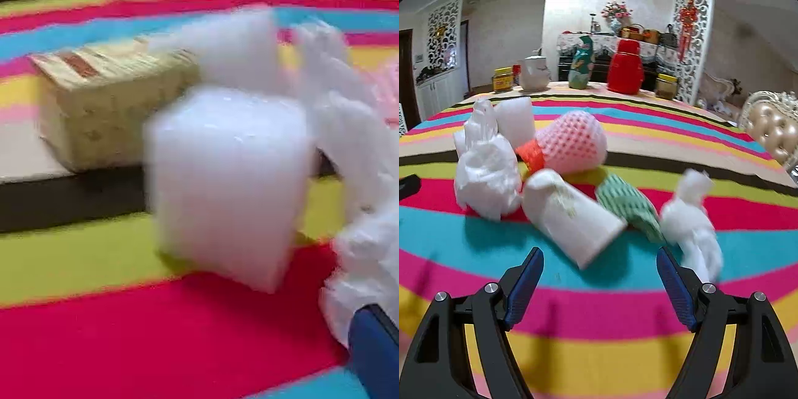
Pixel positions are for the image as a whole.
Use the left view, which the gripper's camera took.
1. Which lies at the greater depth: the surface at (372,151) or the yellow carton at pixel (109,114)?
the yellow carton at pixel (109,114)
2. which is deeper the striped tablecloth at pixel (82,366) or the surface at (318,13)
the surface at (318,13)
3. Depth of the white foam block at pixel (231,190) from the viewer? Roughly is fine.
around 18 centimetres
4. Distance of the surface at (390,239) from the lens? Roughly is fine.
around 15 centimetres
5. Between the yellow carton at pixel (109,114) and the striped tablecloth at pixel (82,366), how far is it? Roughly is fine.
around 14 centimetres
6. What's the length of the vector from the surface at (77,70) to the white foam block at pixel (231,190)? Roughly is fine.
around 12 centimetres
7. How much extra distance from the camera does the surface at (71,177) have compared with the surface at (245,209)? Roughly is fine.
around 7 centimetres
